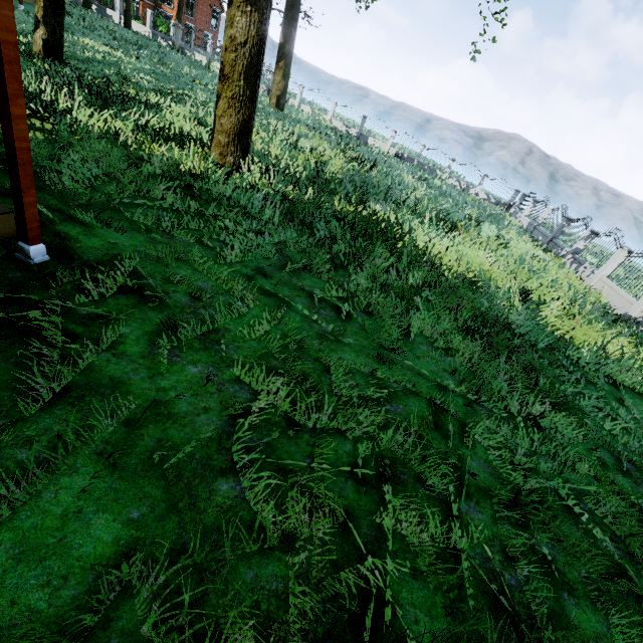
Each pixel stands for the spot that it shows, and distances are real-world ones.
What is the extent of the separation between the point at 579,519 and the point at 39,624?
4.79 metres

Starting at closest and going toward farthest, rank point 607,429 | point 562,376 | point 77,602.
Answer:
1. point 77,602
2. point 607,429
3. point 562,376

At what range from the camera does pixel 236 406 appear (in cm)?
305

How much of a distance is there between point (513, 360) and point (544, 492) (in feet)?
9.01

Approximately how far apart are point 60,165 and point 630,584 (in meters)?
9.17

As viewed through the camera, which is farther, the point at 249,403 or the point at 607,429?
the point at 607,429

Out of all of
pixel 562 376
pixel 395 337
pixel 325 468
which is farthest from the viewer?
pixel 562 376

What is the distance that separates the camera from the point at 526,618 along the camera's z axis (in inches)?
101

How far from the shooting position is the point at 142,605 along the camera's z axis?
5.98 feet

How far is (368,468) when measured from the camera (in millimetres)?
3084

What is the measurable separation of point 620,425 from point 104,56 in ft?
76.7

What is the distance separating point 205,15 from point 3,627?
64649 millimetres

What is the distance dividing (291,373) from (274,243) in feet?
11.0

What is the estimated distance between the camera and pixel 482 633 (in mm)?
2357

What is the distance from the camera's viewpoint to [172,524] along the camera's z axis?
2.17m

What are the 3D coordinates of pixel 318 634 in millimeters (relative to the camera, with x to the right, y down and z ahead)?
(-15, 1826, 1876)

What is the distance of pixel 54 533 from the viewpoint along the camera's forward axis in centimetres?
192

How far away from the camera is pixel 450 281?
7590 millimetres

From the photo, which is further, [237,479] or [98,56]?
[98,56]

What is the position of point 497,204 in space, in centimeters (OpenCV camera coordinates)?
(1644, -1092, 2998)

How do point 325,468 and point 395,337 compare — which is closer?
point 325,468

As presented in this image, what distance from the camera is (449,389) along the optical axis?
4.59 meters

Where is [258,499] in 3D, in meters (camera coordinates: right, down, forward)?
(-0.49, 1.38, 2.49)
